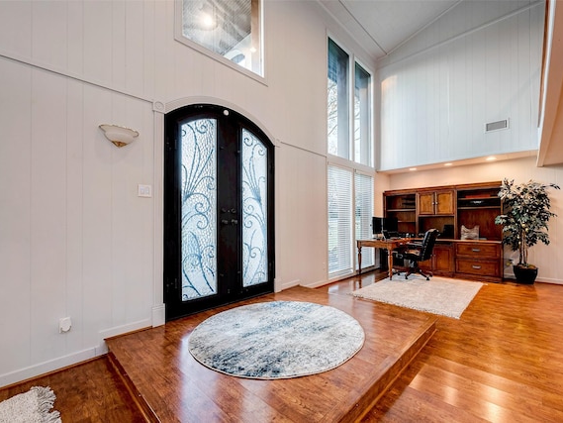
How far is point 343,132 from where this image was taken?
566 centimetres

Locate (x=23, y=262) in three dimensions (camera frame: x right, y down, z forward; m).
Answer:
(-1.97, 0.39, 2.10)

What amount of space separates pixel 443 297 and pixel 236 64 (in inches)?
176

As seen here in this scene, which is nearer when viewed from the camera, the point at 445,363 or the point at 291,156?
the point at 445,363

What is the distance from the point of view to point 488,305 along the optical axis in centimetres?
361

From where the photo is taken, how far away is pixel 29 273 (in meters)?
2.13

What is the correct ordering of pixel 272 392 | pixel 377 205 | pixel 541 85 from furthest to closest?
pixel 377 205
pixel 541 85
pixel 272 392

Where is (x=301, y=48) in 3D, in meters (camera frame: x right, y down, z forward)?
(0.35, -2.78, 4.52)

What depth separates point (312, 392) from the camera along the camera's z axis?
1.64m

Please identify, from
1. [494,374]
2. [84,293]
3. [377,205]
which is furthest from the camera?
[377,205]

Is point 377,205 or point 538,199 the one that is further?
point 377,205

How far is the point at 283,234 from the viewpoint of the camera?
13.4 feet

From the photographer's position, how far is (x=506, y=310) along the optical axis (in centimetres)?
340

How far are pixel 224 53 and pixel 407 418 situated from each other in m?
4.17

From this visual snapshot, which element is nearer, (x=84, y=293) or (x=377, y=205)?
(x=84, y=293)

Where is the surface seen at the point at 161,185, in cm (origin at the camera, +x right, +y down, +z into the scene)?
(-124, -27, 282)

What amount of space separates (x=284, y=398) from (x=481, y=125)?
6042 millimetres

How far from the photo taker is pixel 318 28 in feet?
16.0

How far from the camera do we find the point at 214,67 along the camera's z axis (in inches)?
131

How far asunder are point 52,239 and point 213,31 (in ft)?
9.88

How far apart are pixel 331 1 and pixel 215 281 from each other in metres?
5.32

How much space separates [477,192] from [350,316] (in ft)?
15.4

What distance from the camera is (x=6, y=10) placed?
2083 millimetres
